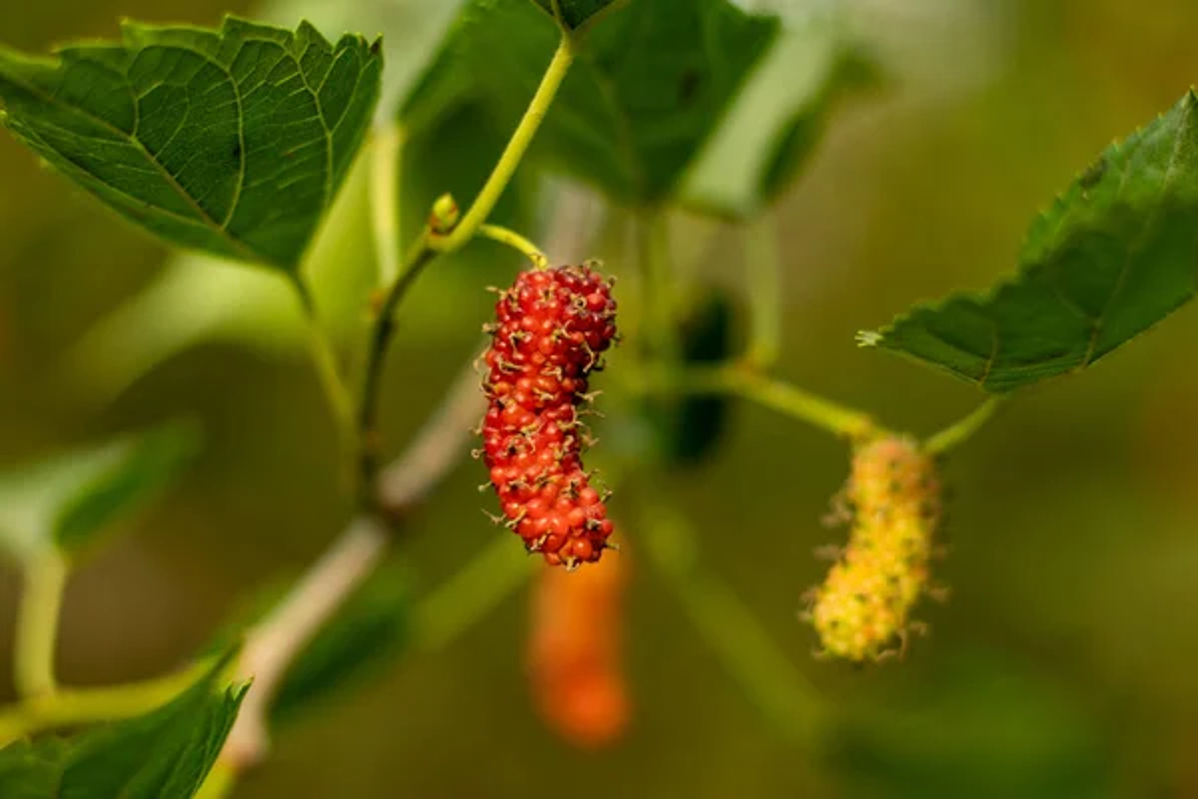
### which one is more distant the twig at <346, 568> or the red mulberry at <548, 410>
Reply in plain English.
The twig, by depth.

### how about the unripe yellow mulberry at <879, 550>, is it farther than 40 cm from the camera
no

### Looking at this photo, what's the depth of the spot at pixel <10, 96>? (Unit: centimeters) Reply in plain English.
Looks like 14.8 cm.

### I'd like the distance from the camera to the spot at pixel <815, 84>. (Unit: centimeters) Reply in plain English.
Somewhere near 24.7 cm.

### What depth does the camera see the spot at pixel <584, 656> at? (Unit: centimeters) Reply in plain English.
Around 28.1 cm.

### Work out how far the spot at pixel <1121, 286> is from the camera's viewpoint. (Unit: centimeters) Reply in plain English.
Looks like 15.0 cm.

